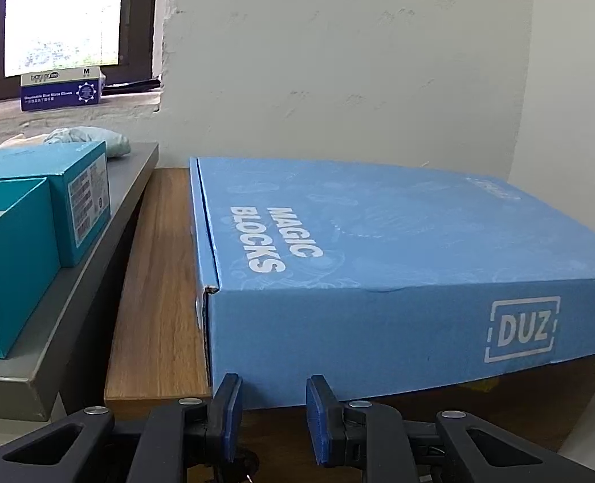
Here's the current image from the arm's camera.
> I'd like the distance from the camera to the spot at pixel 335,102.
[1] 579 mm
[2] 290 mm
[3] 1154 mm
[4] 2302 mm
1
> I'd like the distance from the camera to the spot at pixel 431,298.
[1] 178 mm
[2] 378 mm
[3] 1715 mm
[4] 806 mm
1
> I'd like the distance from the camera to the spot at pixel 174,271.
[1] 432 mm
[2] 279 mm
2
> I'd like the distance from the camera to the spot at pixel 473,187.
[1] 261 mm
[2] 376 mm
2
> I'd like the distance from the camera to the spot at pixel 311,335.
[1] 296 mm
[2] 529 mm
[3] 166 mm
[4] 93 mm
3
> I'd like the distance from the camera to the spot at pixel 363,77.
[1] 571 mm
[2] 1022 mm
1
